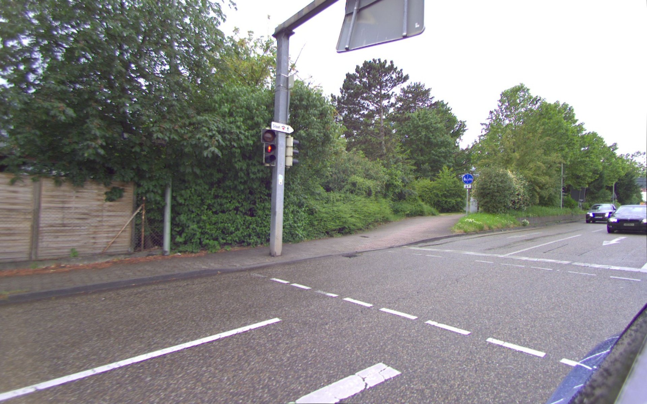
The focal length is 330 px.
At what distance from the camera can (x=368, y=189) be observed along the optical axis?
60.9ft

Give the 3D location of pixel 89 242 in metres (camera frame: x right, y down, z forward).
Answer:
(-5.37, 0.99, 7.81)

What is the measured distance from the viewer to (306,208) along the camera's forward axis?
483 inches

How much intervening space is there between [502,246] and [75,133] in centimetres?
1316

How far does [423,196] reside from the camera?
37602mm

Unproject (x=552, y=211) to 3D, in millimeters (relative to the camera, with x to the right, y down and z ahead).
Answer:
(18619, 1050, 26669)

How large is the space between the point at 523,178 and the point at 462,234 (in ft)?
38.8

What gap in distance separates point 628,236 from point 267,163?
1610 cm

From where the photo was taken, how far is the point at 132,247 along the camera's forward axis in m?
9.93

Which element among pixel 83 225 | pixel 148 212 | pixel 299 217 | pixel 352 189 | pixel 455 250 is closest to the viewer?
pixel 83 225

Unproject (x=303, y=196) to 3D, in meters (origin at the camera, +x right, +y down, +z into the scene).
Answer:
(-0.59, -0.07, 12.70)

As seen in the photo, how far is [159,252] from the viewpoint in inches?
341

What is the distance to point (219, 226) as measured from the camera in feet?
31.7

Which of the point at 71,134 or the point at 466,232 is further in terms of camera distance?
the point at 466,232

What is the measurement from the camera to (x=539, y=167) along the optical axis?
80.8ft

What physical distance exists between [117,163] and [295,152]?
5.25 metres

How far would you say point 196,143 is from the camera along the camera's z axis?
7.67 metres

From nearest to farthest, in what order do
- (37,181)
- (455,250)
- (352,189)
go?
(37,181) → (455,250) → (352,189)

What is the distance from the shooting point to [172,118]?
7.68 m

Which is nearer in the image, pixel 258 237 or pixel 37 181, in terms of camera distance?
pixel 37 181

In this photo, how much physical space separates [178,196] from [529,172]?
24208 mm

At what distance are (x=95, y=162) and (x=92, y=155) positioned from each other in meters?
0.54

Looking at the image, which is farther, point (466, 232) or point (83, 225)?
point (466, 232)
